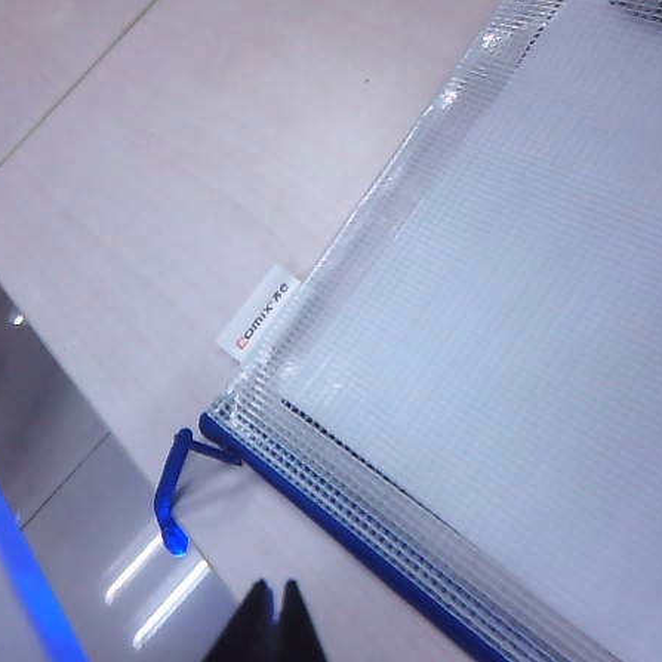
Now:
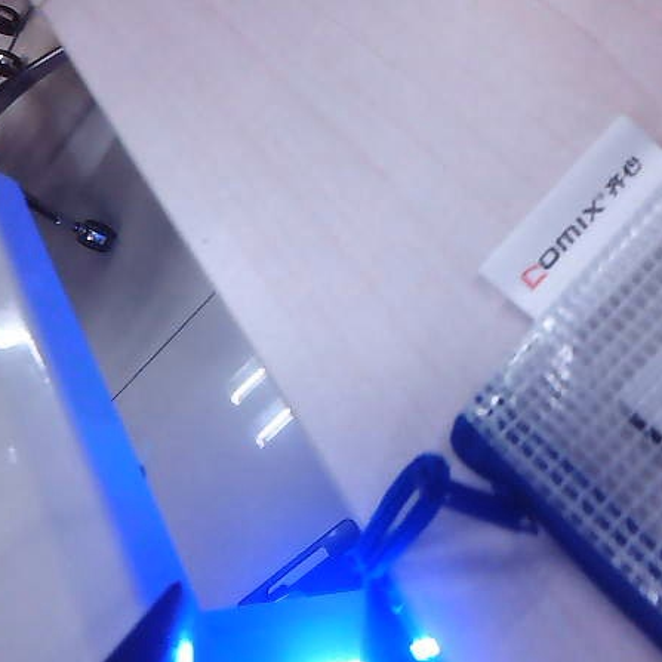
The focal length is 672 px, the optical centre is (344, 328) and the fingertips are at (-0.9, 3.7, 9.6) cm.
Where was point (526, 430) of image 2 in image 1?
[238, 417]
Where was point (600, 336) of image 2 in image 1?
[272, 368]
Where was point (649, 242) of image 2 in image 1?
[289, 320]
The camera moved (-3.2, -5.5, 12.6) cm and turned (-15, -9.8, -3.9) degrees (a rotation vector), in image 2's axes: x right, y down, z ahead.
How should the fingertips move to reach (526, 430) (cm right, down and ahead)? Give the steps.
Same point in image 1: (238, 417)
Lens distortion: small
With the camera's turn undone = (238, 417) rotated by (15, 9.8, 3.9) degrees = (355, 236)
Shift in y = 236 − 430 = -194 px
Pixels from centre = 236 − 328 = -92 px
Depth = (focal length × move down − pixels from centre × move ahead) ÷ shift = (672 × (-5.5) − (-92) × 12.6) ÷ (-194) = (-3696 − (-1159.2)) ÷ (-194) = -2536.8 ÷ (-194) = 13.1 cm
Right of the camera = (x − centre x) × depth ÷ focal length = (526 − 344) × 13.1 ÷ 672 = 3.5 cm
Down from the camera = (y − centre y) × depth ÷ focal length = (430 − 328) × 13.1 ÷ 672 = 2.0 cm
Offset = (right, down, depth) − fingertips = (3.5, 2.0, 13.1) − (-0.9, 3.7, 9.6) = (4.4, -1.7, 3.5) cm
If I closed now, would that point be between the fingertips? no
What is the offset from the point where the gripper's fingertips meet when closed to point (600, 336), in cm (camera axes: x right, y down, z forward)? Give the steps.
Same point in image 1: (272, 368)
Lens distortion: small
With the camera's turn undone = (272, 368) rotated by (15, 9.8, 3.9) degrees = (391, 189)
Shift in x = 391 − 600 = -209 px
Pixels from centre = 391 − 344 = 47 px
Depth = (focal length × move right − pixels from centre × move ahead) ÷ shift = (672 × (-3.2) − 47 × 12.6) ÷ (-209) = (-2150.4 − 592.2) ÷ (-209) = -2742.6 ÷ (-209) = 13.1 cm
Right of the camera = (x − centre x) × depth ÷ focal length = (600 − 344) × 13.1 ÷ 672 = 5.0 cm
Down from the camera = (y − centre y) × depth ÷ focal length = (336 − 328) × 13.1 ÷ 672 = 0.2 cm
Offset = (right, down, depth) − fingertips = (5.0, 0.2, 13.1) − (-0.9, 3.7, 9.6) = (5.9, -3.5, 3.5) cm
If I closed now, would that point be between the fingertips? no
